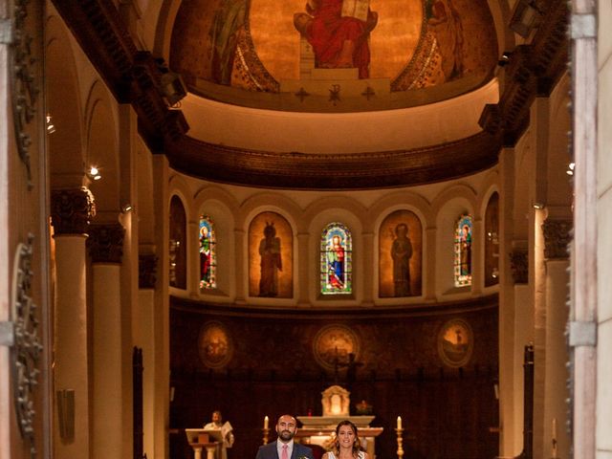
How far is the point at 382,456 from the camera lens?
28938 mm

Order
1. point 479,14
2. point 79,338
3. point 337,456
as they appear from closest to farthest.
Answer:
point 337,456 < point 79,338 < point 479,14

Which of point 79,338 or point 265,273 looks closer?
point 79,338

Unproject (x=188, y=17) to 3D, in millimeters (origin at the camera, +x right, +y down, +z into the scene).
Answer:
(-2618, -4735, 27531)

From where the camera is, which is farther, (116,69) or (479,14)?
(479,14)

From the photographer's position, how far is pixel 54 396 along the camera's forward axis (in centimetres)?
1731

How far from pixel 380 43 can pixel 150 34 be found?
303 inches

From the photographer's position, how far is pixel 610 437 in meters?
7.38

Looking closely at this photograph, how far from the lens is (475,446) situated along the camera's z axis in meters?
27.9

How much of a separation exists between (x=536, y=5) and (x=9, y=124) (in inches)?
454

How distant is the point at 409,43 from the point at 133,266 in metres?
11.8

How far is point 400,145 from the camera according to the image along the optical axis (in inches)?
1206

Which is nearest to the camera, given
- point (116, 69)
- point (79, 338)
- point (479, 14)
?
point (79, 338)

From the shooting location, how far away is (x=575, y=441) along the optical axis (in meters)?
7.82

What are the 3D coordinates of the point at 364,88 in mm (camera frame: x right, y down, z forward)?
(1472, -3530, 30828)

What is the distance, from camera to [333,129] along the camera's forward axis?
31.2 metres

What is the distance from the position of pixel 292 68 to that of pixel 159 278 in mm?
7988

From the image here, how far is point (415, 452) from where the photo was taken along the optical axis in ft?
94.7

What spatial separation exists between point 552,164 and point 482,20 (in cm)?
829

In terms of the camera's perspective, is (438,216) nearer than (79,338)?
No

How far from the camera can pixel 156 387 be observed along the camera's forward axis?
24.7 meters

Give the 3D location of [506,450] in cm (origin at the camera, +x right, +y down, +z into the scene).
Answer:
(390, 431, 2400)

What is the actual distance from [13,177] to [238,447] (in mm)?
19134
